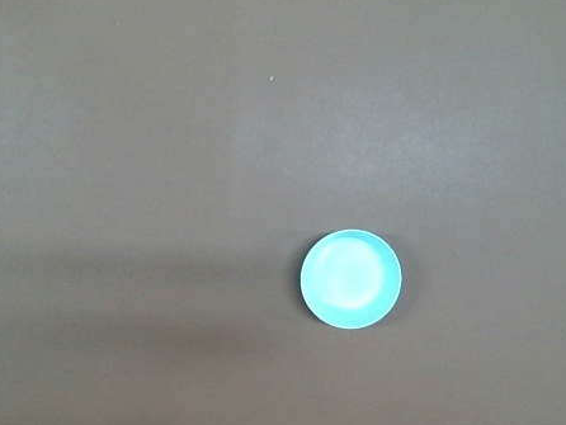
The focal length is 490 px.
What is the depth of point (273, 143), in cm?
61.3
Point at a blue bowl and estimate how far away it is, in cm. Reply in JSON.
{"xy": [349, 279], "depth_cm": 62.6}
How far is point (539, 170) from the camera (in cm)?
60.7
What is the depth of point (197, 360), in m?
0.66
